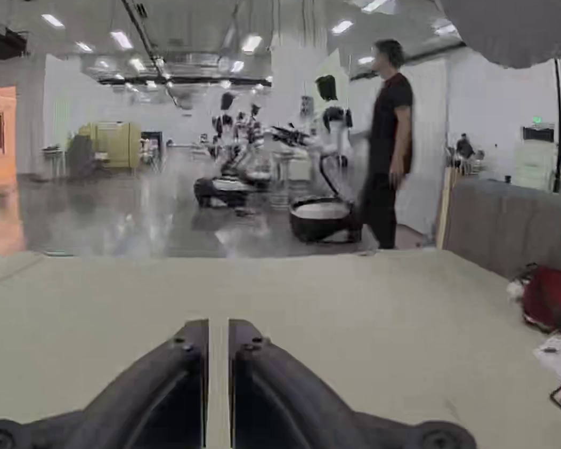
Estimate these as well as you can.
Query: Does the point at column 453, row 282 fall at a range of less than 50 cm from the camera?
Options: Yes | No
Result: No
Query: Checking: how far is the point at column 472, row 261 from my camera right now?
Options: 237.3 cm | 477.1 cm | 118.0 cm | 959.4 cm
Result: 118.0 cm
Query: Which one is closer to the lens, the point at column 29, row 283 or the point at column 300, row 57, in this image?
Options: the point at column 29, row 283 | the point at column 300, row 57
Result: the point at column 29, row 283
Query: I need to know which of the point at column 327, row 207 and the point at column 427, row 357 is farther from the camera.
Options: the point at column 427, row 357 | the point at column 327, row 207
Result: the point at column 327, row 207
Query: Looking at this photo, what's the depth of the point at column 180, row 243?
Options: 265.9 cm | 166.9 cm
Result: 265.9 cm
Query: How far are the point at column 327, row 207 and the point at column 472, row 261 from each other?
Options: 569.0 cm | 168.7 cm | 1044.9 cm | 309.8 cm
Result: 168.7 cm
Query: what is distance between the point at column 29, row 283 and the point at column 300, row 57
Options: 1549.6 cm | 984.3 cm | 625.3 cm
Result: 625.3 cm
